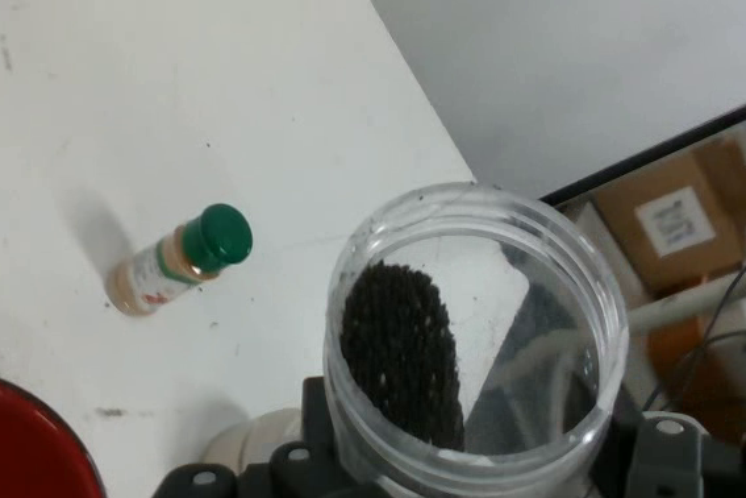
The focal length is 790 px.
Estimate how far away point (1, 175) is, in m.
0.47
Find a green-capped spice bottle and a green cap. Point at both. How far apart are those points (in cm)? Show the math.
Green-capped spice bottle: pixel (188, 257), depth ≈ 45.0 cm
Green cap: pixel (215, 237), depth ≈ 43.8 cm
Difference in the image plane ≈ 1.9 cm
Depth difference = 45.0 - 43.8 = 1.2 cm
Straight-line distance = √(difference in the image plane² + depth difference²) = √(1.9² + 1.2²) = 2.2 cm
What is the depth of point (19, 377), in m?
0.44
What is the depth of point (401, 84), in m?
0.86
